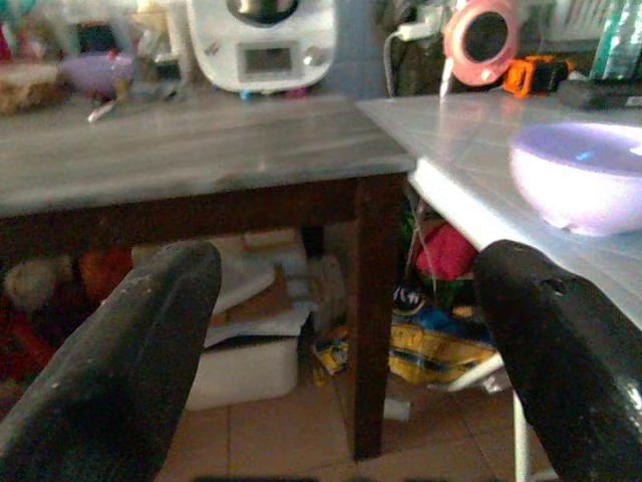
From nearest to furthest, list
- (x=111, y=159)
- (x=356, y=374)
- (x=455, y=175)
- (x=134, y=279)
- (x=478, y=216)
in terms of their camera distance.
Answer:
(x=134, y=279) < (x=478, y=216) < (x=455, y=175) < (x=111, y=159) < (x=356, y=374)

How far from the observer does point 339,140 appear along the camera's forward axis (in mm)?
553

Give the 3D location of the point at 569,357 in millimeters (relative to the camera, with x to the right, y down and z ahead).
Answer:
(39, 19, 65)

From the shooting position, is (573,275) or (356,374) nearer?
(573,275)

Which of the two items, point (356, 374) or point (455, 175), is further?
point (356, 374)

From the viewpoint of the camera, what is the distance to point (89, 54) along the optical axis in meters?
0.92

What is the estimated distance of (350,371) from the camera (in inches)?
30.05

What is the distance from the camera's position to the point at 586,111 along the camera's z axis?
0.66 meters

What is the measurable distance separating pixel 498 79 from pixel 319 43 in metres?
0.35

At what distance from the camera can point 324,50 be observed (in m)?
0.79

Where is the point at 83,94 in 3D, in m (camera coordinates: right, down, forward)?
(-0.487, -0.293, 0.819)

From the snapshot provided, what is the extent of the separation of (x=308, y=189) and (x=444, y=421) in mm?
751

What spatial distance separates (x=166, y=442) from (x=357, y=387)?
28.72 inches

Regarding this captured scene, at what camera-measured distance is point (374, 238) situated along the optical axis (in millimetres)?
558

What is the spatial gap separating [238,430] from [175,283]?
3.302 feet

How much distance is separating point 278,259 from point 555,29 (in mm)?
768

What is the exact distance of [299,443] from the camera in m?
0.93

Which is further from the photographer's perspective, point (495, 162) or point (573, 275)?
point (495, 162)

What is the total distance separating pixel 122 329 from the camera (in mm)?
62

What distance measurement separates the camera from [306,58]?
2.564ft

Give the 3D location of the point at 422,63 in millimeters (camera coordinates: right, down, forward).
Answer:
(223, -401, 925)

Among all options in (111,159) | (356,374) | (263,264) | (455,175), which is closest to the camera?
(455,175)

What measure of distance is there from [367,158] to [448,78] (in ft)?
1.34
